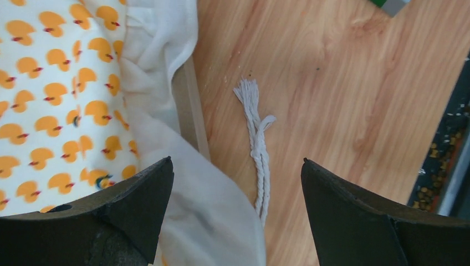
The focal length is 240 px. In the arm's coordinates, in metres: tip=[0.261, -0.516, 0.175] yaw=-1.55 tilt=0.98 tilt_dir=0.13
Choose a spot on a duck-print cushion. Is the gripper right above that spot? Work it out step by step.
Duck-print cushion: at (69, 149)
Spot straight below the gripper: (257, 158)
Offset right in the picture ≈ -0.129 m
Offset up in the picture ≈ 0.008 m
Picture right, in the arm's axes = (cos(yaw), sin(yaw)) = (cos(-1.55), sin(-1.55)) = (0.021, -1.000)
Picture up, in the arm's axes = (-sin(yaw), cos(yaw)) = (1.000, 0.021)
Move = offset right * picture right + offset up * picture up = -0.129 * (0.021, -1.000) + 0.008 * (1.000, 0.021) = (0.005, 0.129) m
Goal = tip + move = (0.261, -0.516) + (0.005, 0.129) = (0.266, -0.387) m
Length of the move = sqrt(0.005^2 + 0.129^2) = 0.129 m
Lined up (within 0.02 m)? 0.129 >= 0.02, so no
